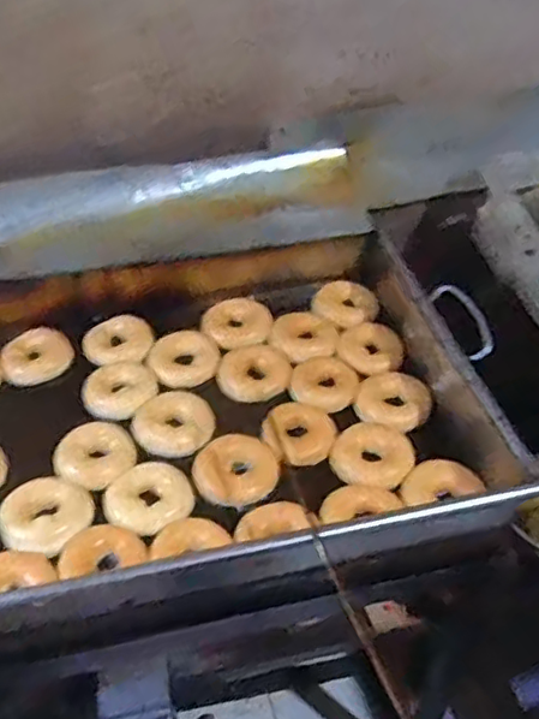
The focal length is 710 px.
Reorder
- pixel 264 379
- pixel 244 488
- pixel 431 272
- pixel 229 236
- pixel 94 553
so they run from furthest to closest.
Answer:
pixel 431 272 → pixel 229 236 → pixel 264 379 → pixel 244 488 → pixel 94 553

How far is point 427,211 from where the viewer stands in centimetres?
116.6

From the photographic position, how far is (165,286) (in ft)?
3.409

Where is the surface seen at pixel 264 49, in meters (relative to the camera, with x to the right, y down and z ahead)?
(-0.007, -0.413, 0.963)

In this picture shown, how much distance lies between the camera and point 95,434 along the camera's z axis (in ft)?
2.761

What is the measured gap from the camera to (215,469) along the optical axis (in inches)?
31.82

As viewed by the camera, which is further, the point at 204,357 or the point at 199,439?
the point at 204,357

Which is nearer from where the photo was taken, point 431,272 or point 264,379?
point 264,379

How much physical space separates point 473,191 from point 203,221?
44.0 cm

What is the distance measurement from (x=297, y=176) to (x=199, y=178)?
0.142 metres

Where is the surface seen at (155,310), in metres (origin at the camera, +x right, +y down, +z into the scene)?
(-0.167, -0.071, 1.044)

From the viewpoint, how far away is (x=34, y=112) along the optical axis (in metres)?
0.926

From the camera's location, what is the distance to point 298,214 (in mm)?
1017

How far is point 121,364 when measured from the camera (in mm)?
939

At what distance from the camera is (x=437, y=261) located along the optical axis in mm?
1186

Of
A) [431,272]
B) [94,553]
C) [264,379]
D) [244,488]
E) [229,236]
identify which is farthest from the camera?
[431,272]

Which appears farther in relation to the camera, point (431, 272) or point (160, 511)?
point (431, 272)

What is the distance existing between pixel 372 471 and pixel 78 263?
0.505m

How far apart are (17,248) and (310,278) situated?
41.9 centimetres

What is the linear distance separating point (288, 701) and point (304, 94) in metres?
1.087

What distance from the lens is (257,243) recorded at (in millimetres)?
1041

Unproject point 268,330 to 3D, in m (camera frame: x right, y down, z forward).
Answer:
(-0.002, -0.041, 0.996)

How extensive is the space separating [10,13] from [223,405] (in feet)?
1.740
